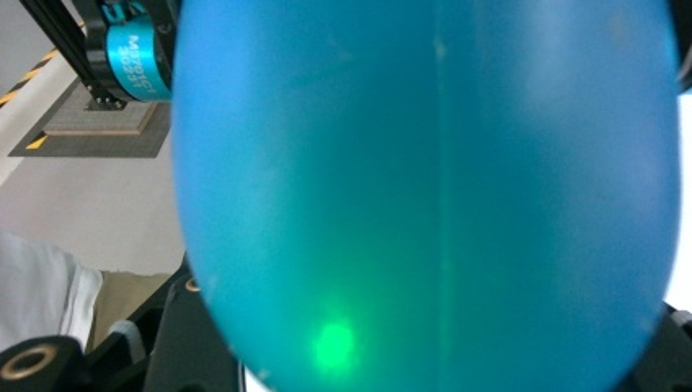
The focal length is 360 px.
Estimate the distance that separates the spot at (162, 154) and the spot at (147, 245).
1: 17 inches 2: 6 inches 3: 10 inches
1
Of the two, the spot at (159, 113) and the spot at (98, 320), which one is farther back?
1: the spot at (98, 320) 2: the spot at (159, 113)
2
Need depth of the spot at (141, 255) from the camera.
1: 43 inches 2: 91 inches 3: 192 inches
1
